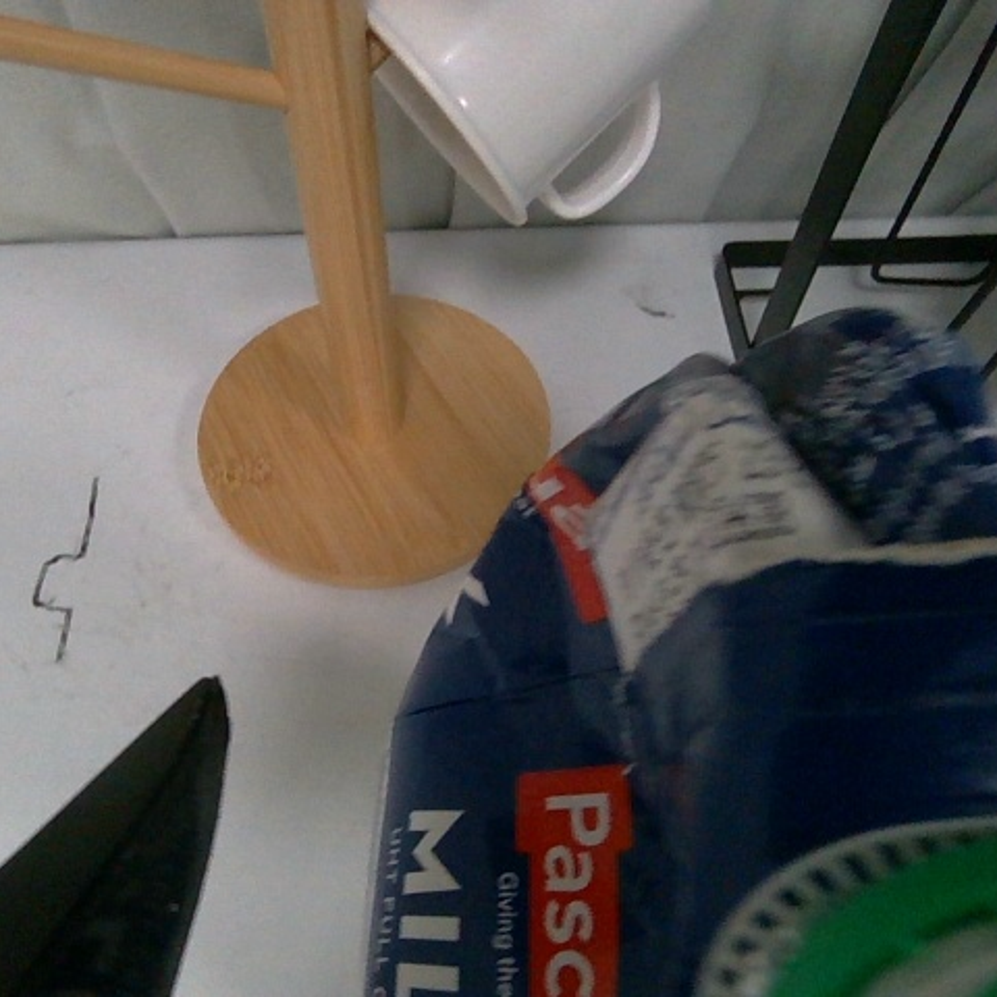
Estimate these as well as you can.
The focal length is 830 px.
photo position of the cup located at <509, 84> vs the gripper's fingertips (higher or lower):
Higher
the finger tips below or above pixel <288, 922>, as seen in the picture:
Above
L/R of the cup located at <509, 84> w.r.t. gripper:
Right
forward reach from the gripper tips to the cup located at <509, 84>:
4.9 in
